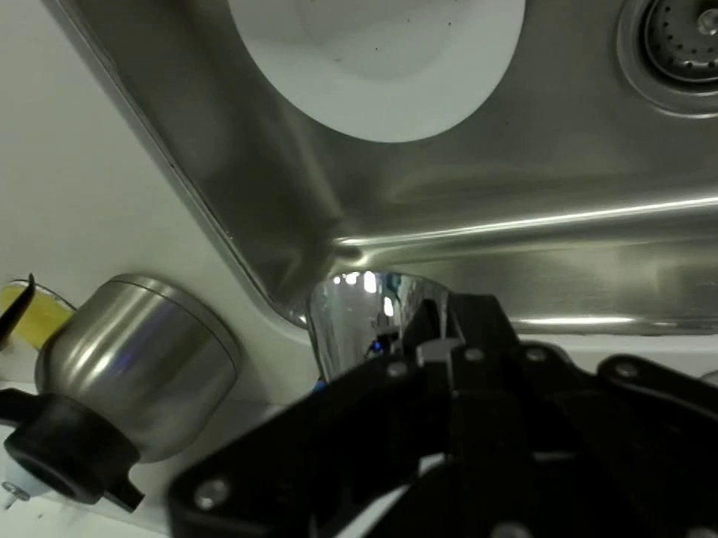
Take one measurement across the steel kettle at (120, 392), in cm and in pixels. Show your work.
Physical span ≈ 19.9 cm
Opposite edges: (12, 303), (185, 445)
Apparent span = √((185 − 12)² + (445 − 303)²) = 224 px
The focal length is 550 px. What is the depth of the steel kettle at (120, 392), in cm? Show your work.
Depth = focal length × physical span / apparent span = 550 × 19.9 / 224 = 48.9 cm
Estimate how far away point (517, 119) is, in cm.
43.0
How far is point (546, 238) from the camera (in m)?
0.453
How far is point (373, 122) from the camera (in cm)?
45.6
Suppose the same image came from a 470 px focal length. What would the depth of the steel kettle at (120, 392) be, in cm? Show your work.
Depth = focal length × physical span / apparent span = 470 × 19.9 / 224 = 41.8 cm
